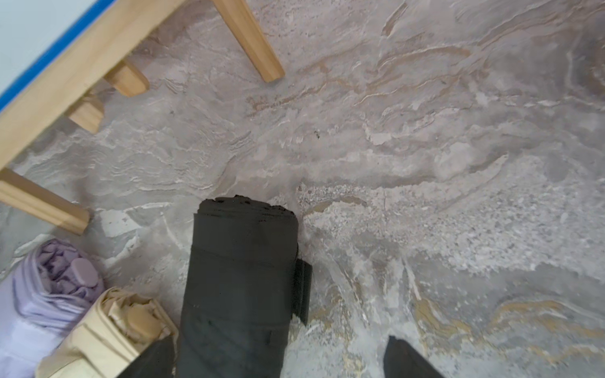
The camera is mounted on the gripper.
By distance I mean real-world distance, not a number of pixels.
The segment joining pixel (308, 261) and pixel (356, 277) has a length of 3 centimeters.
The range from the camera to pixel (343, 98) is 19 centimeters.
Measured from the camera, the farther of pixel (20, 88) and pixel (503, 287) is pixel (503, 287).
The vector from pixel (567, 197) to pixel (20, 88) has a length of 28 centimeters.
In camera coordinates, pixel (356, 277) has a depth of 17 centimeters.
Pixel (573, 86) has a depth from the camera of 17 centimeters.
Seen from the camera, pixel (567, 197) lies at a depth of 16 centimeters.
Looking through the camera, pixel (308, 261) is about 17 centimeters away.
